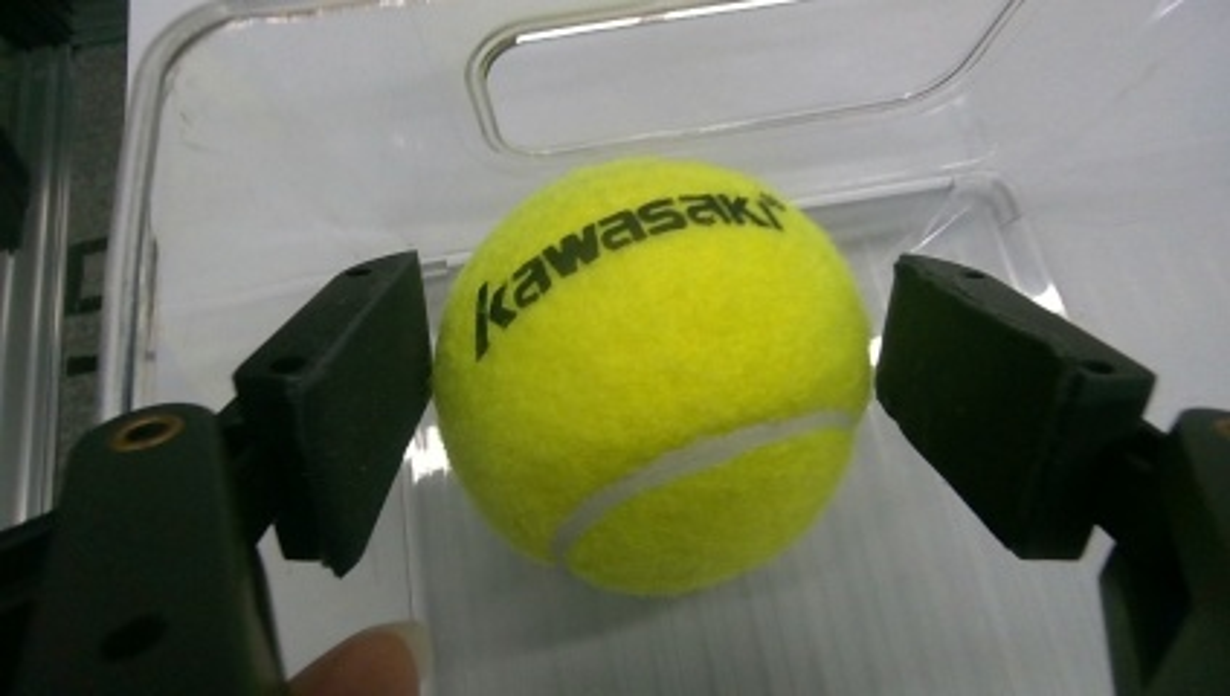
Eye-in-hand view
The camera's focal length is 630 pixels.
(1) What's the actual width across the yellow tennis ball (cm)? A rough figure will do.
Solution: 5cm.
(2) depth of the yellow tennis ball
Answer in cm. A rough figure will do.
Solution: 7cm.
